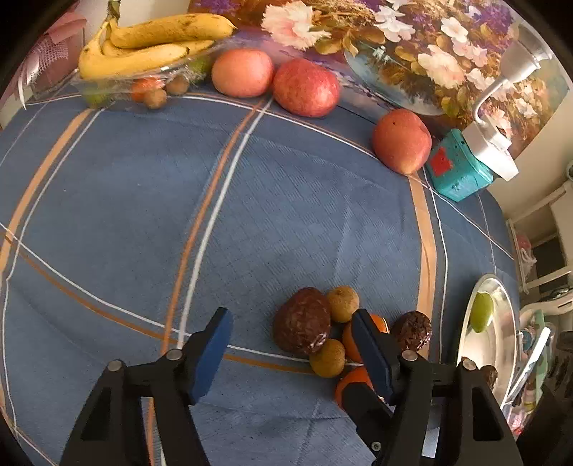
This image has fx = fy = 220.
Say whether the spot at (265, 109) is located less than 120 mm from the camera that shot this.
No
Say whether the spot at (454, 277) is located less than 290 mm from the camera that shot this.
Yes
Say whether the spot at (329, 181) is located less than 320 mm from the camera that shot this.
Yes
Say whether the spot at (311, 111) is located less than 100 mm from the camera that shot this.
No
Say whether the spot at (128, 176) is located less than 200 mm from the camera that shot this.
Yes
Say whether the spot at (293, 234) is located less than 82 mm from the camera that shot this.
No
